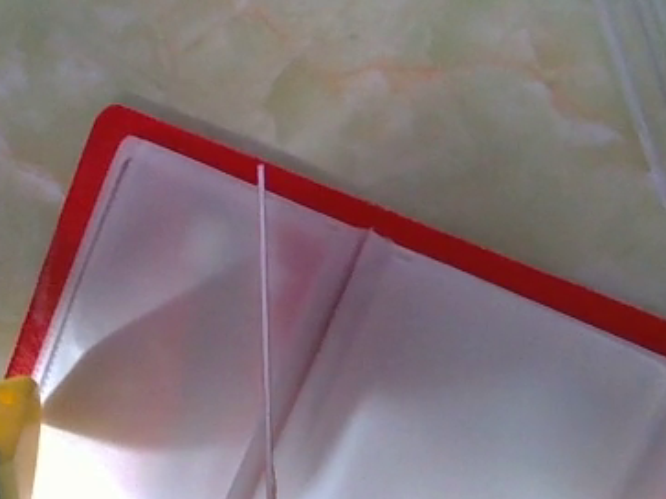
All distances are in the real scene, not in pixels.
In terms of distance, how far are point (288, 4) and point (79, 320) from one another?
0.314 feet

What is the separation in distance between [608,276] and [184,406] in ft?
0.327

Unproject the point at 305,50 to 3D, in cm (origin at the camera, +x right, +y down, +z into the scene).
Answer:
(-0.7, -4.7, 17.0)

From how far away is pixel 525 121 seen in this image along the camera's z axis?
156mm

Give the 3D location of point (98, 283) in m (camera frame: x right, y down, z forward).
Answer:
(-0.061, 0.009, 0.181)

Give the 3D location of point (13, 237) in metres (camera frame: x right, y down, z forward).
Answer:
(-0.088, -0.003, 0.190)

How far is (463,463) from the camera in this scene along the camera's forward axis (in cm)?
15.4

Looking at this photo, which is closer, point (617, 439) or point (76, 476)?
point (617, 439)

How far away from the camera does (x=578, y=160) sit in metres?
0.153

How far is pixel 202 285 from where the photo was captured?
17.2 cm

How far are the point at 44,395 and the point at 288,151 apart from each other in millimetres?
91

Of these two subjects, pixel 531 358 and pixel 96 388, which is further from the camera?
pixel 96 388

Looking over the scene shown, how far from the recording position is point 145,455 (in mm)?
173

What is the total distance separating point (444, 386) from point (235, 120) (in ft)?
0.261

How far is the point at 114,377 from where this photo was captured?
0.582 ft

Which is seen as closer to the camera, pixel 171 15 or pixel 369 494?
pixel 369 494

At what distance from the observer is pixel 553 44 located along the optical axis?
15.6cm

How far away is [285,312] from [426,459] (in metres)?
0.045

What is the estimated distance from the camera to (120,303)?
0.586 feet

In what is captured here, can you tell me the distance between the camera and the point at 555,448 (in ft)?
0.487

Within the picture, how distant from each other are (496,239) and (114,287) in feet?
0.309
